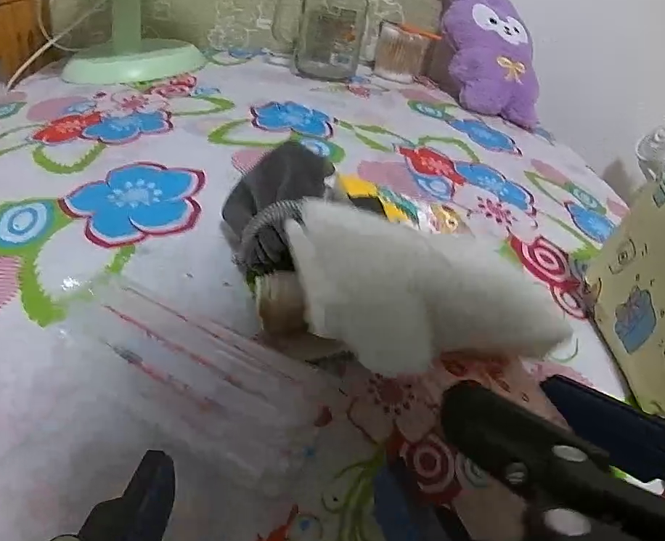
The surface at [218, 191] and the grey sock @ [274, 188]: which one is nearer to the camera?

grey sock @ [274, 188]

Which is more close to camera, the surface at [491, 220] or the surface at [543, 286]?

surface at [543, 286]

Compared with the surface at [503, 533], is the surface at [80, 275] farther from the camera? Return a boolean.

true

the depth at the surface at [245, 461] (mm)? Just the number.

132

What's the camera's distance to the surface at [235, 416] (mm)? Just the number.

144

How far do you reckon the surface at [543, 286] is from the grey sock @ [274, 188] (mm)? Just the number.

171

